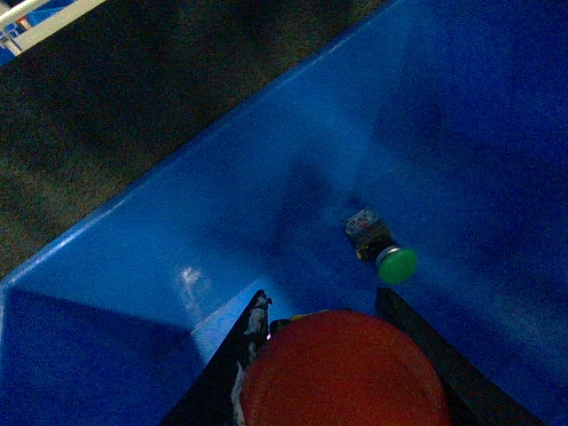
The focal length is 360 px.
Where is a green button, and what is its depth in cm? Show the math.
Position in the image: (397, 266)
Edges: (378, 276), (416, 257)
Size in pixels = sqrt((416 - 378)**2 + (276 - 257)**2) = 42 px
Actual size ~ 4.0 cm
Depth = focal length * actual size / size in pixels = 360 * 4.0 / 42 = 34.3 cm
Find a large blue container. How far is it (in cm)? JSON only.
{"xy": [427, 119], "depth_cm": 41.9}
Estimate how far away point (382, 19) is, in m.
0.33
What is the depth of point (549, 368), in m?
0.25
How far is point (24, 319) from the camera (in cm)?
25.1
